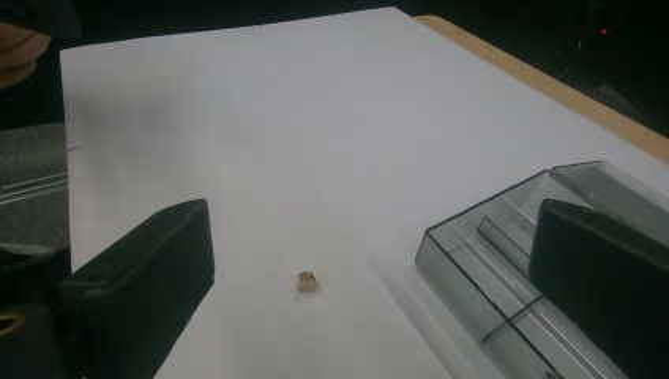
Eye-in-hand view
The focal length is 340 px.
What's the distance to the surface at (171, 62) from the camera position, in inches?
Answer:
I'd say 16.4 inches.
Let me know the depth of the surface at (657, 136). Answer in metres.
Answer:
Roughly 0.397 metres from the viewpoint.
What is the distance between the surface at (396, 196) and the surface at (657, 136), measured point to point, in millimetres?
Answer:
Approximately 349 millimetres.
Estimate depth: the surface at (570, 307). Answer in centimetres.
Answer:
I'd say 7.7 centimetres.
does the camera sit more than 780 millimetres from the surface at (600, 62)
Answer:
Yes
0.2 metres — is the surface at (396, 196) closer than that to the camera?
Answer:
No
